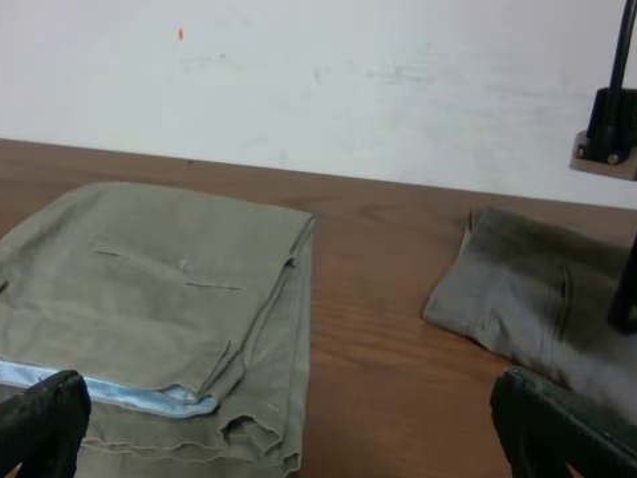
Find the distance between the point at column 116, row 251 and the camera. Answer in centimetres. 34.1 cm.
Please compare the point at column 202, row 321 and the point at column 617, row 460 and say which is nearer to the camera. The point at column 617, row 460.
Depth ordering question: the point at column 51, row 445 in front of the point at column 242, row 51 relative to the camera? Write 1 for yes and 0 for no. 1
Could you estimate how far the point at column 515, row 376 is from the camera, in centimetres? 9.1 cm.
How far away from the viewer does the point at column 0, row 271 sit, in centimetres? 29.0 cm.
